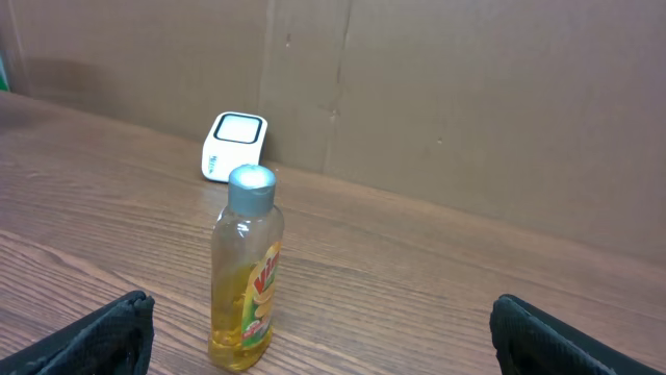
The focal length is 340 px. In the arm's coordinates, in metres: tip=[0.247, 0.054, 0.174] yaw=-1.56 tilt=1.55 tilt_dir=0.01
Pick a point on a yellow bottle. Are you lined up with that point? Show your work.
Yellow bottle: at (251, 222)
Spot straight below the gripper: below the image
Offset right in the image: about -0.044 m
Offset up in the image: about 0.119 m
Image right, in the arm's axes = (cos(yaw), sin(yaw)) = (cos(-1.56), sin(-1.56)) = (0.011, -1.000)
Image up, in the arm's axes = (-sin(yaw), cos(yaw)) = (1.000, 0.011)
Move = offset right * image right + offset up * image up = -0.044 * (0.011, -1.000) + 0.119 * (1.000, 0.011) = (0.119, 0.045) m
Goal = tip + move = (0.247, 0.054) + (0.119, 0.045) = (0.366, 0.099) m
Length of the move = sqrt(0.119^2 + 0.045^2) = 0.127 m
Lined up (within 0.02 m)? 0.127 >= 0.02, so no
